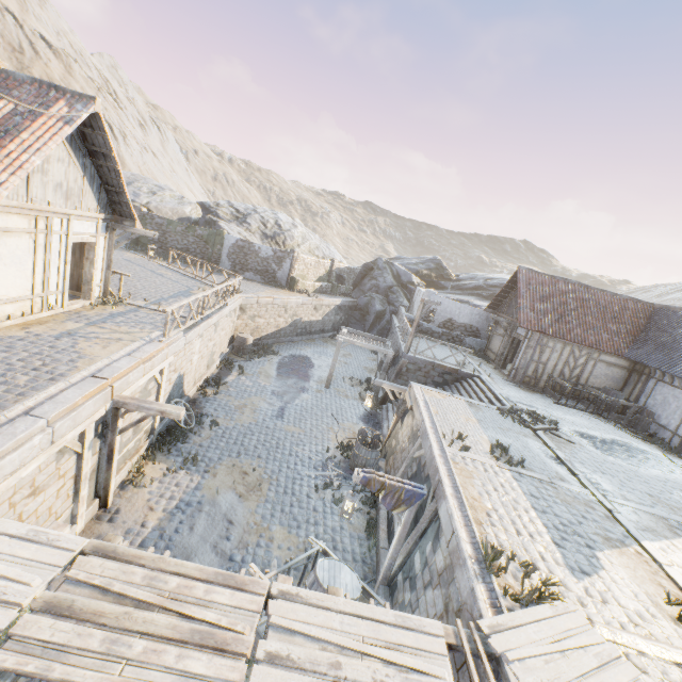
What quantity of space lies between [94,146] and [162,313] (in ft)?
18.7

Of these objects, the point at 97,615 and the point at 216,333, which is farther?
the point at 216,333

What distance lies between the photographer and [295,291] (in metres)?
27.8

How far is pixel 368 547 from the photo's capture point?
30.2ft

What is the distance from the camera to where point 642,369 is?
55.5 feet

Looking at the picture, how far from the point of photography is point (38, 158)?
292 inches

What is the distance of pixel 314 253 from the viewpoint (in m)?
39.5

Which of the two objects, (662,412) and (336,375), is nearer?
(662,412)

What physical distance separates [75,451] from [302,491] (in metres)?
6.19

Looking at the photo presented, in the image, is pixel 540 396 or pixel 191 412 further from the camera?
pixel 540 396

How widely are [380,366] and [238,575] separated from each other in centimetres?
1789

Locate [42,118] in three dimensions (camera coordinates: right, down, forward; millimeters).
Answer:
(-6944, -5162, 7922)

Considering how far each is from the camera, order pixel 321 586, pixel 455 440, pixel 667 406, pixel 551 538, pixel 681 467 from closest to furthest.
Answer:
1. pixel 321 586
2. pixel 551 538
3. pixel 455 440
4. pixel 681 467
5. pixel 667 406

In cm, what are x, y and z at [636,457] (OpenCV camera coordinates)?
(1061, 419, 1223)

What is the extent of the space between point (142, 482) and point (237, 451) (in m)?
3.04

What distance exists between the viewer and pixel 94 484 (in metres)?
7.94

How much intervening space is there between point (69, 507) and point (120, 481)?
82.2 inches

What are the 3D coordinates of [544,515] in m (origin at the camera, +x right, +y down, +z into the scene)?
(4.30, 3.69, 7.22)

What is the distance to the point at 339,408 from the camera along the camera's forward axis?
1714 centimetres

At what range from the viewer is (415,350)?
702 inches

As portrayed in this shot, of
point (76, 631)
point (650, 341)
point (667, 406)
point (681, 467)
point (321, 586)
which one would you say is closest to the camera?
point (76, 631)

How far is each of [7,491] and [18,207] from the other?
6.74 meters

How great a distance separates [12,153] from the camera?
7.23 m
